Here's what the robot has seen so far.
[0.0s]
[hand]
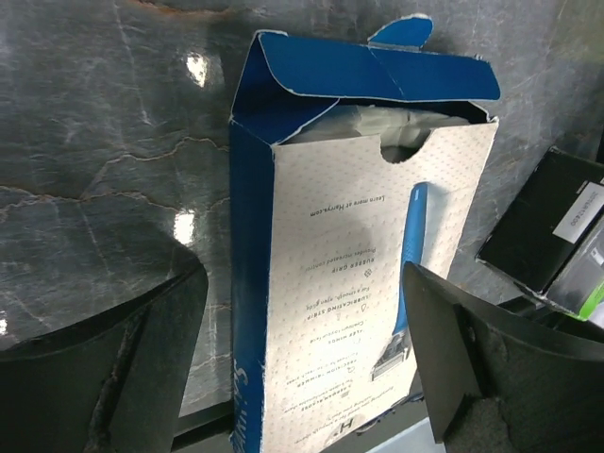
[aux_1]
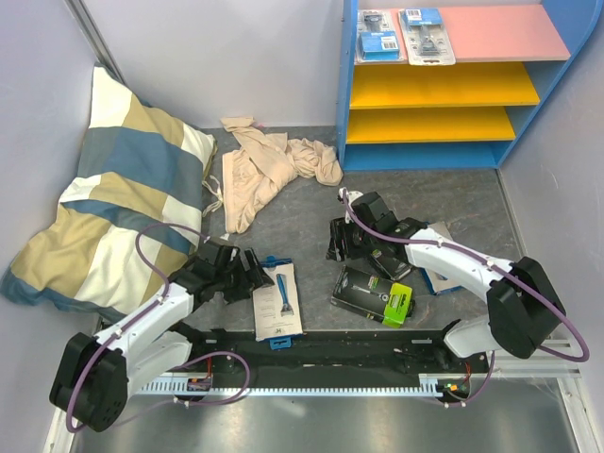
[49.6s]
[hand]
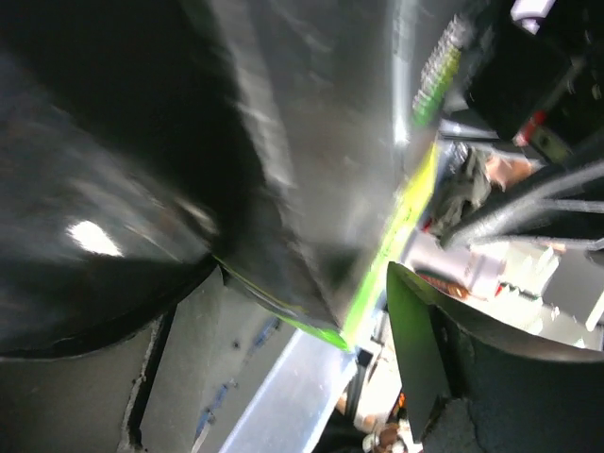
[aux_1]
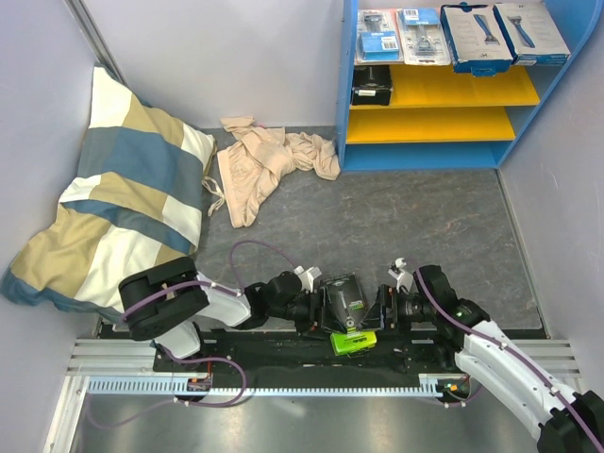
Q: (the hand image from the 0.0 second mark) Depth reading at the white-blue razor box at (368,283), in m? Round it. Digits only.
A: 0.16
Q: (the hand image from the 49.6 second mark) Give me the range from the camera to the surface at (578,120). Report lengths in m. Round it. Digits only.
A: 0.18
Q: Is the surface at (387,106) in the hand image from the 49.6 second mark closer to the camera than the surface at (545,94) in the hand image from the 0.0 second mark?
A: yes
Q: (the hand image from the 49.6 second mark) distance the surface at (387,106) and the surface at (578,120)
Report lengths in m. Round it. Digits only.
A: 0.15
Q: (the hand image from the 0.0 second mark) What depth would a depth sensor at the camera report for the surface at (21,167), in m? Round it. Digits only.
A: 0.10
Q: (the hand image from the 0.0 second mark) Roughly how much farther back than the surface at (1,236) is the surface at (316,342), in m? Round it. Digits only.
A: 0.05
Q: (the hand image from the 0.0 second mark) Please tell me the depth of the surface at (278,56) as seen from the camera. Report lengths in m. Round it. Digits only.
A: 0.10
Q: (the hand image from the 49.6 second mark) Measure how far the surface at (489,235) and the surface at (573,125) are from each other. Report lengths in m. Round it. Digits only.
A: 0.09
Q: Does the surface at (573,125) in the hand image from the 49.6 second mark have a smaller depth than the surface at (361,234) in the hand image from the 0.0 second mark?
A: no
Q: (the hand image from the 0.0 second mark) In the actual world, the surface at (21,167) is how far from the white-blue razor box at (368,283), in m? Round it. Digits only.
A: 0.13
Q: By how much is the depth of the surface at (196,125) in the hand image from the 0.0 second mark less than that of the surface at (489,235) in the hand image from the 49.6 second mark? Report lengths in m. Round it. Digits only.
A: 0.03
